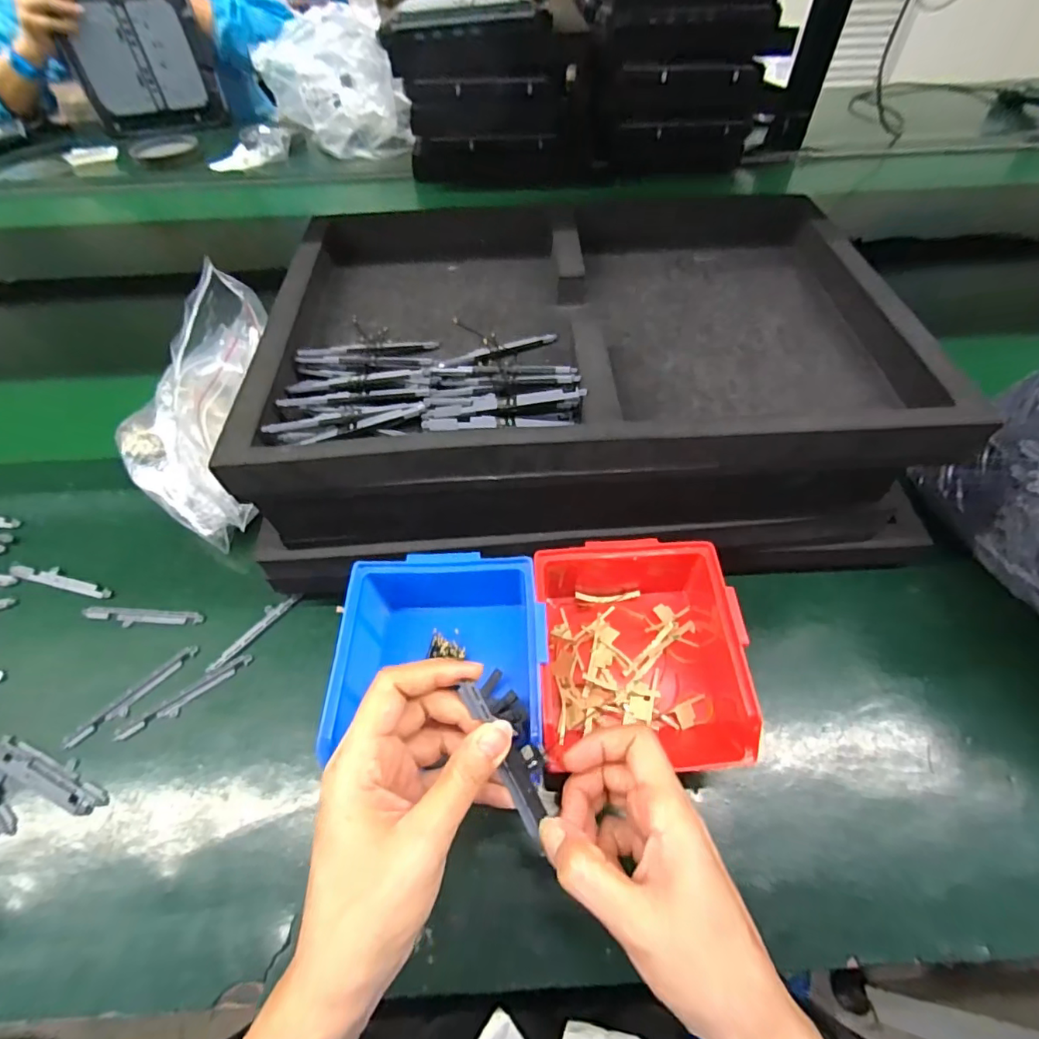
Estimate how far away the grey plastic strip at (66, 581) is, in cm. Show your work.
Opposite edges: (10, 567), (112, 593)
Physical size ≈ 8.4 cm
Size in pixels = √((112 - 10)² + (593 - 567)²) = 105 px
Focal length ≈ 510 px
Depth = focal length × physical size / size in pixels = 510 × 8.4 / 105 = 40.8 cm
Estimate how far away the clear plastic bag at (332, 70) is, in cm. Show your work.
Opposite edges: (314, 7), (366, 159)
Physical size ≈ 26.6 cm
Size in pixels = √((366 - 314)² + (159 - 7)²) = 161 px
Depth = focal length × physical size / size in pixels = 510 × 26.6 / 161 = 84.3 cm
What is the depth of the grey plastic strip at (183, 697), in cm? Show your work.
Opposite edges: (116, 741), (251, 655)
Physical size ≈ 11.3 cm
Size in pixels = √((251 - 116)² + (741 - 655)²) = 160 px
Depth = focal length × physical size / size in pixels = 510 × 11.3 / 160 = 36.0 cm
